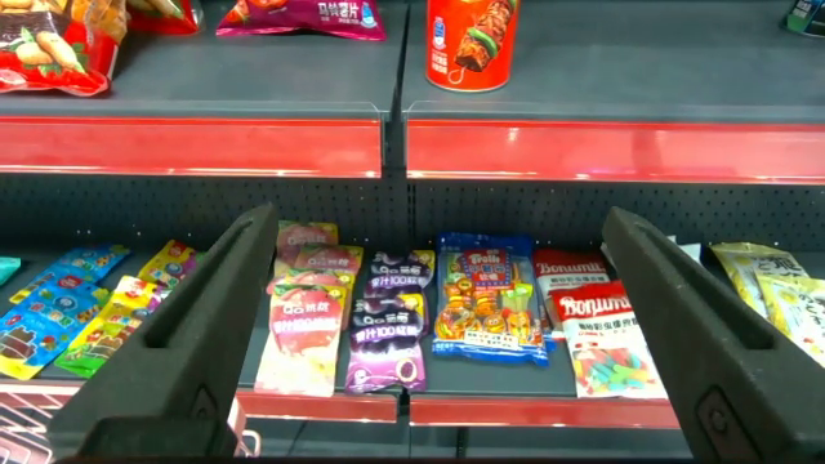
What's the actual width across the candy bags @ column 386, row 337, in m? 0.117 m.
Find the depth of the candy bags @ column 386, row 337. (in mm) 606 mm.
